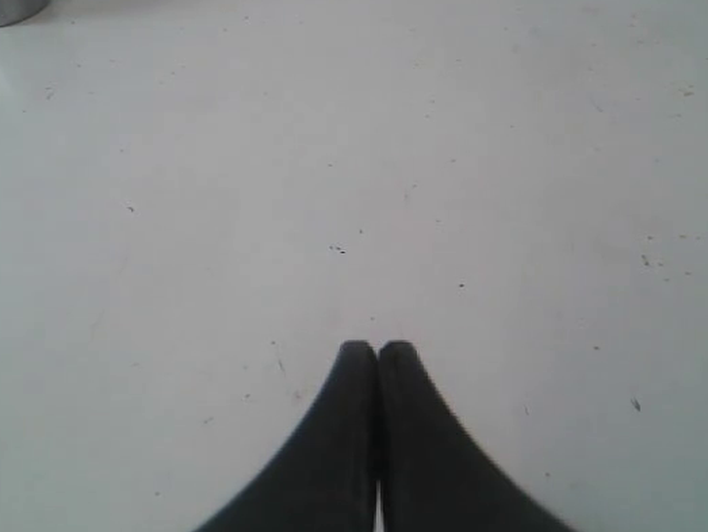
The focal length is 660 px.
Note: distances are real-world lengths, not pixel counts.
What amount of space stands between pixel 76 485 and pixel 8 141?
25.6 centimetres

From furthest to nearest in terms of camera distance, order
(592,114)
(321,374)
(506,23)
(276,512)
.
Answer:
(506,23)
(592,114)
(321,374)
(276,512)

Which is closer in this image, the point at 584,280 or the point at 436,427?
the point at 436,427

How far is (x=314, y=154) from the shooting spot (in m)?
0.38

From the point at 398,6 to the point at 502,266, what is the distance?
29.3 centimetres

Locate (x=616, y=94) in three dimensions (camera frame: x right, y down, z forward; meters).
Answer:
(0.159, -0.104, 0.395)

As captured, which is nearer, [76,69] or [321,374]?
[321,374]

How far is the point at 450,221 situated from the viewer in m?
0.33

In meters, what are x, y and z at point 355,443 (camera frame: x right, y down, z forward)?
(0.000, 0.022, 0.085)

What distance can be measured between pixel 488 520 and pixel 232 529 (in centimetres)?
2.5

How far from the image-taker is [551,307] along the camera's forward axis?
0.926ft

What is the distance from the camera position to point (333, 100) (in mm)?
417

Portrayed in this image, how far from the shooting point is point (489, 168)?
0.35m

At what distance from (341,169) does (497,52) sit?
16.2 cm

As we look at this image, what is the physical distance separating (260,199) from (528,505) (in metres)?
0.30

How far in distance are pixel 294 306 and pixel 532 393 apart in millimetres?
106

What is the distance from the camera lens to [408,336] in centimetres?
27.8

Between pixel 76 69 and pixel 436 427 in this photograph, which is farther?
pixel 76 69

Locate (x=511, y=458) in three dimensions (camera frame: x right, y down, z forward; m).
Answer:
(0.054, 0.066, 0.236)

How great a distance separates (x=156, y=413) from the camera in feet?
0.86

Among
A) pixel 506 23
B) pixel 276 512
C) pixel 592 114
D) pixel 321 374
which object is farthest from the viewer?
pixel 506 23

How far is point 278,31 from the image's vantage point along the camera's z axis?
1.628ft

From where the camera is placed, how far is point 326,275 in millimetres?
307
